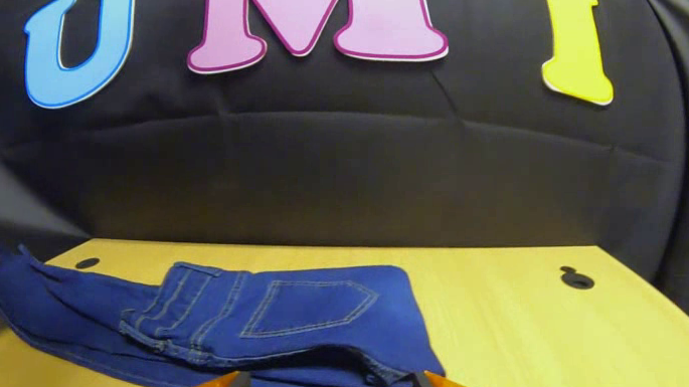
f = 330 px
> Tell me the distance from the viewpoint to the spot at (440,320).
approx. 12.4 in
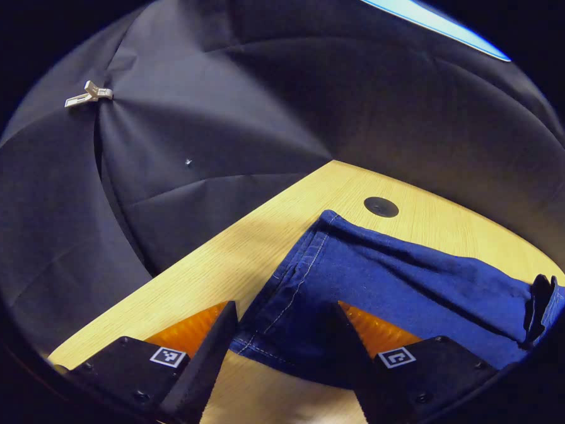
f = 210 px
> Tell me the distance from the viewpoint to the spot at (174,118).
approx. 12.6 in
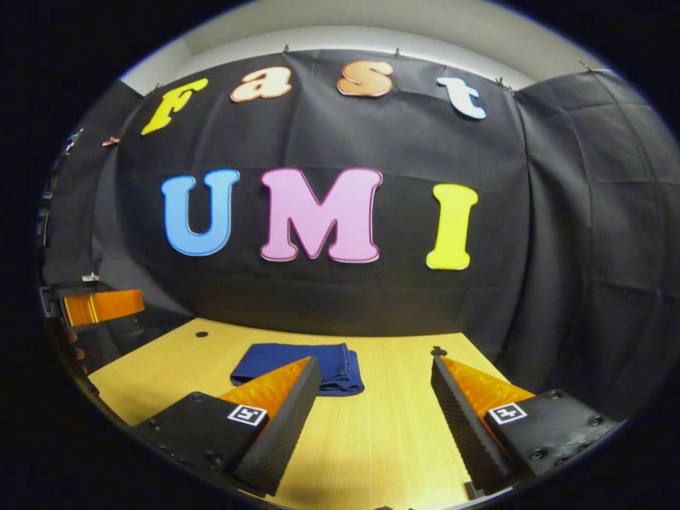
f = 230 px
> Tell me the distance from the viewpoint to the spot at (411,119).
approx. 24.8 in
